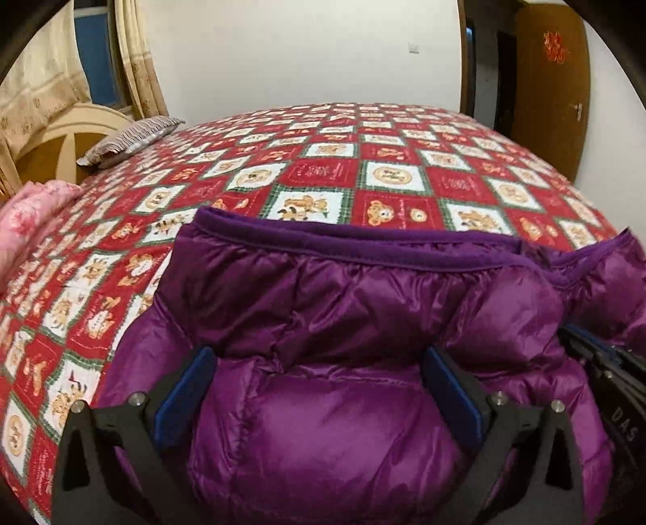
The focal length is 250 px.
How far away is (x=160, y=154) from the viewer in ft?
2.070

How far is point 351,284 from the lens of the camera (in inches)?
3.85

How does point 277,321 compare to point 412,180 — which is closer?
point 277,321

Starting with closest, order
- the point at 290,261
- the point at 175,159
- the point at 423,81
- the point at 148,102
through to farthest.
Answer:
the point at 290,261 → the point at 175,159 → the point at 148,102 → the point at 423,81

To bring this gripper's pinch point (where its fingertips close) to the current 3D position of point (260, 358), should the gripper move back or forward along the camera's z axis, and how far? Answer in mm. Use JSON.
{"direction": "back", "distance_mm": 23}

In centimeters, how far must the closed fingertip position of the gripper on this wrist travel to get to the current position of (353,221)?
12.2

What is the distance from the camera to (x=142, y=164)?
57.8cm

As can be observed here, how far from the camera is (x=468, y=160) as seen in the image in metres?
0.331

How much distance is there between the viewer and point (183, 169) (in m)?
0.426

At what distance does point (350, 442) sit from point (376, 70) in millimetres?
2062

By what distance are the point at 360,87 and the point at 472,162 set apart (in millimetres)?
1648

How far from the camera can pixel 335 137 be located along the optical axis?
425 mm

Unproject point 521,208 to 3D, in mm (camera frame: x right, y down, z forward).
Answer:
(259, -82, 223)

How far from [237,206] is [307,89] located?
1788 mm

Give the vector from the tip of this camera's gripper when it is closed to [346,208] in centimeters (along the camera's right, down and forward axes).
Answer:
(2.9, -9.8, 10.2)

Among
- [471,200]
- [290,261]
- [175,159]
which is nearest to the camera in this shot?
[290,261]

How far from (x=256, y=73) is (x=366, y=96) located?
85.3cm

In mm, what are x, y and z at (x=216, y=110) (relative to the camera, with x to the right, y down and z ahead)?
(-809, -1323, 1559)

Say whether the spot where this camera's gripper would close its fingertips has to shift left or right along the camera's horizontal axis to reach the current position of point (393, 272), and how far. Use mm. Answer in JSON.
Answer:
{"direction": "right", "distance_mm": 32}

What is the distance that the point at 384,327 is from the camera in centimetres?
9.6

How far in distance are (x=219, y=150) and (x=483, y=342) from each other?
0.586 metres

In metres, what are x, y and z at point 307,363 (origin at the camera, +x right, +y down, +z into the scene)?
(-0.004, 0.040, 0.105)

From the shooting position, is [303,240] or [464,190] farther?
[464,190]

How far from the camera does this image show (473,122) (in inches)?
24.22

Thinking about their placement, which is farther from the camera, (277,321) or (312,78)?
(312,78)

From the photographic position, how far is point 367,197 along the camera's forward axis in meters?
0.243

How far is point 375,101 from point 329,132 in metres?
1.522
